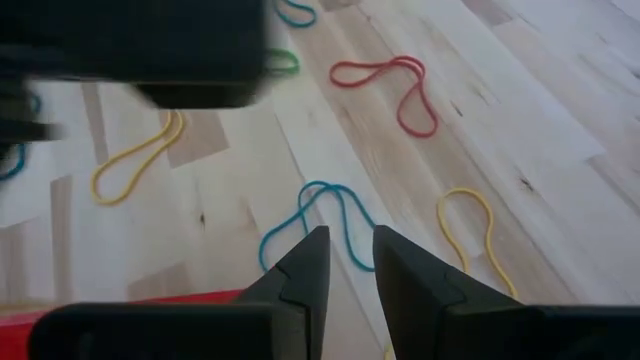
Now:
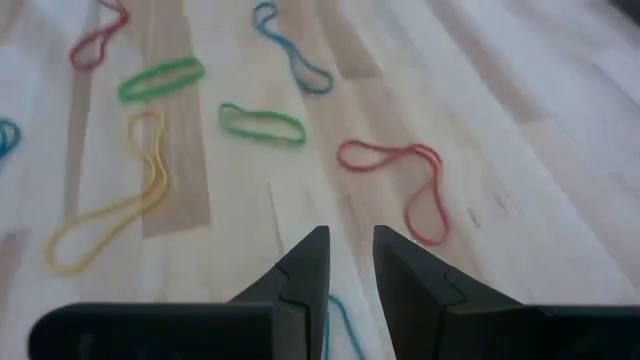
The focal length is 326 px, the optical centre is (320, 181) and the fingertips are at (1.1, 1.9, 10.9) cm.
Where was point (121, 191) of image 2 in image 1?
[144, 132]
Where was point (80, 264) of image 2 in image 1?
[122, 195]
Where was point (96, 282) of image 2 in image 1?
[140, 206]
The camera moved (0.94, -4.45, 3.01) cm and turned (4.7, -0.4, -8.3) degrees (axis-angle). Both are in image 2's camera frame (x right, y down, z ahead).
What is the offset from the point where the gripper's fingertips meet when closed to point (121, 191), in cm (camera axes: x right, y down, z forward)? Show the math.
Same point in image 1: (144, 132)
Lens distortion: small
Without the rotation = (144, 132) rotated by (-4.7, 0.4, 8.3) degrees = (156, 135)
Parallax in y = 135 - 191 = -56 px
Pixels from centre = 135 - 181 = -46 px
Depth = (focal length · move down - pixels from centre · move ahead) / parallax = (326 · (-4.45) - (-46) · 3.01) / (-56) = (-1450.7 - (-138.46)) / (-56) = -1312.24 / (-56) = 23.4 cm
Right of the camera ≈ -14.5 cm
Down from the camera ≈ 0.7 cm
From the fingertips = (right, down, depth) - fingertips = (-14.5, 0.7, 23.4) - (1.1, 1.9, 10.9) = (-15.6, -1.2, 12.5) cm
Between the fingers? no
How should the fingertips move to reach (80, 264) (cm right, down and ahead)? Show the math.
Same point in image 1: (122, 195)
Lens distortion: small
Without the rotation = (122, 195) rotated by (-4.7, 0.4, 8.3) degrees = (123, 193)
Parallax in y = 193 - 264 = -71 px
Pixels from centre = 193 - 181 = 12 px
Depth = (focal length · move down - pixels from centre · move ahead) / parallax = (326 · (-4.45) - 12 · 3.01) / (-71) = (-1450.7 - 36.12) / (-71) = -1486.82 / (-71) = 20.9 cm
Right of the camera ≈ -15.6 cm
Down from the camera ≈ 5.4 cm
From the fingertips = (right, down, depth) - fingertips = (-15.6, 5.4, 20.9) - (1.1, 1.9, 10.9) = (-16.7, 3.5, 10.0) cm
Between the fingers? no
